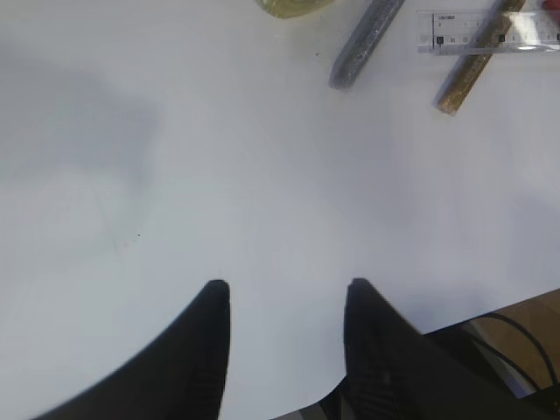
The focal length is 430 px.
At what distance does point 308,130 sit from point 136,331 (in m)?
0.183

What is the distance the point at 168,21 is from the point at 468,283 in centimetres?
29.8

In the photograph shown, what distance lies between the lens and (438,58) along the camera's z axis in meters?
0.324

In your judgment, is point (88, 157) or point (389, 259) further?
point (389, 259)

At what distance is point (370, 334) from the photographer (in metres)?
0.092

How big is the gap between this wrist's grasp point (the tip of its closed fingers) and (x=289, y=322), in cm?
20.8

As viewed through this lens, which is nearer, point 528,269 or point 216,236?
point 216,236

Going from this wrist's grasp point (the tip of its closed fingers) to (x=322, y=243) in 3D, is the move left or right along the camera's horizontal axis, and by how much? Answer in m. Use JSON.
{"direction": "right", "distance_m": 0.029}

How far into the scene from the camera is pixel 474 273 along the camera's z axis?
35.1cm

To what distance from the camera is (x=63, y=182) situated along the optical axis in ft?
0.905

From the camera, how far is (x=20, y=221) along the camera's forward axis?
0.273m

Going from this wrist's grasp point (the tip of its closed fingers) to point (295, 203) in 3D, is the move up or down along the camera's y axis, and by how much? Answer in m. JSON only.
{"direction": "up", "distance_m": 0.026}

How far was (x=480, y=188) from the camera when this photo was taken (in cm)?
34.4

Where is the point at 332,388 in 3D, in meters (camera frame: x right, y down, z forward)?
(0.040, 0.148, 0.334)

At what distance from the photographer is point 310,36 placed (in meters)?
0.301

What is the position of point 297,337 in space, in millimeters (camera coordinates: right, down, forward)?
(13, 106, 322)

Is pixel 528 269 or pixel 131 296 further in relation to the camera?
pixel 528 269

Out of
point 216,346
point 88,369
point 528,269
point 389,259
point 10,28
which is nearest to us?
point 216,346

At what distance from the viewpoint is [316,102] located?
1.007ft

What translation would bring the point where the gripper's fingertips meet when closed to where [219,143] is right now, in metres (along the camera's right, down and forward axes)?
(-0.044, -0.067, 0.174)

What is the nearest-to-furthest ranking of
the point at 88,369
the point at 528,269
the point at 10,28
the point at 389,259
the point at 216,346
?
the point at 216,346 → the point at 10,28 → the point at 88,369 → the point at 389,259 → the point at 528,269

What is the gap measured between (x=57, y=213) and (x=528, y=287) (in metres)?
0.368

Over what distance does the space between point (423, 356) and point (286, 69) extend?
9.86 inches

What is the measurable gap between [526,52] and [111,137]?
12.44 inches

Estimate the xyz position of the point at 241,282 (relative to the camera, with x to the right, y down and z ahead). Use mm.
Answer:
(-28, 62, 308)

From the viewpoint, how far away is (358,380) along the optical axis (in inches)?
4.10

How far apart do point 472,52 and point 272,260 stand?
8.54 inches
